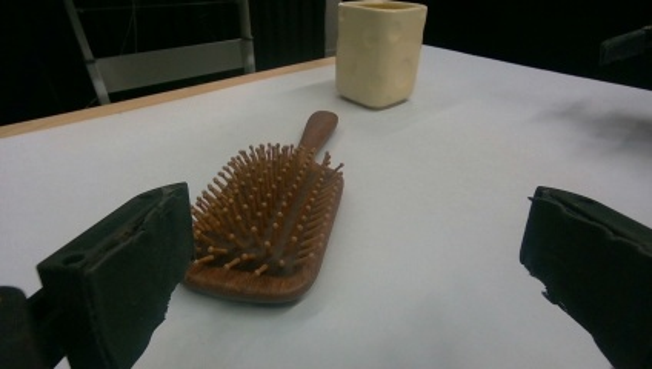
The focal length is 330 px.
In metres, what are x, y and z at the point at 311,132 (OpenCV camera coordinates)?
(-0.014, -0.049, 0.313)

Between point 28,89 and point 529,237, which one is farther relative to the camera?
point 28,89

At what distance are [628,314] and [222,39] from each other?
2.197 m

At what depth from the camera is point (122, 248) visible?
0.061m

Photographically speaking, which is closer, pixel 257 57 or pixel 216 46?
pixel 216 46

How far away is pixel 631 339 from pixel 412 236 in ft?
0.532

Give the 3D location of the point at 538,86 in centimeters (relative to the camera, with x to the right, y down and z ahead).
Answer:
(31.8, -14.7, 49.5)

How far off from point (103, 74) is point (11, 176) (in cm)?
149.7

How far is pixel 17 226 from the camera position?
0.726 feet

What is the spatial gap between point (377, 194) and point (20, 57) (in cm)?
161.6

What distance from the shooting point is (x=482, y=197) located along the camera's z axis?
26.3 cm

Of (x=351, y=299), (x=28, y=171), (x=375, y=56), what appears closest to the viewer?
(x=351, y=299)

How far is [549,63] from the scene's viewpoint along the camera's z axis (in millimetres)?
644

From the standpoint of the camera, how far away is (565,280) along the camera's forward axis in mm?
76

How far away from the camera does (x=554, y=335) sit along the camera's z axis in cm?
16.7

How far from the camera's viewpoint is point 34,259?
199mm

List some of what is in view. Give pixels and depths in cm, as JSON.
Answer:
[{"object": "brush", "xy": [271, 222], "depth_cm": 18.9}, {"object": "cup", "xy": [380, 51], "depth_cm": 36.2}]

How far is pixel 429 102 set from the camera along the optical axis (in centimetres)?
43.2
